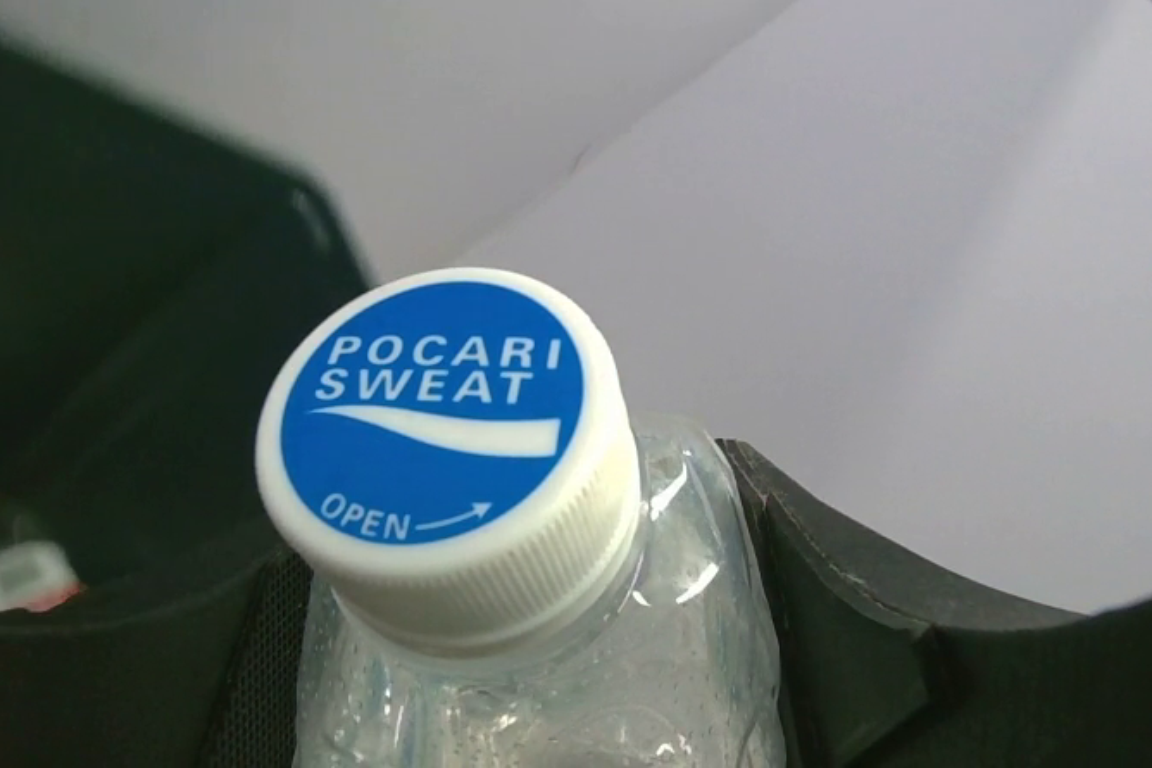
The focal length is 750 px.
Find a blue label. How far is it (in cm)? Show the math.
Location: (435, 401)
Opposite edges: (292, 483), (571, 344)
Apparent size = sqrt((571 - 292)^2 + (483 - 344)^2) = 312 px
True size: about 3.2 cm
Distance from the camera = focal length * true size / apparent size = 750 * 3.2 / 312 = 7.7 cm
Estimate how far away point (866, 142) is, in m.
0.785
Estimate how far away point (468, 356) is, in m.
0.081
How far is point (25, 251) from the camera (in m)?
0.394
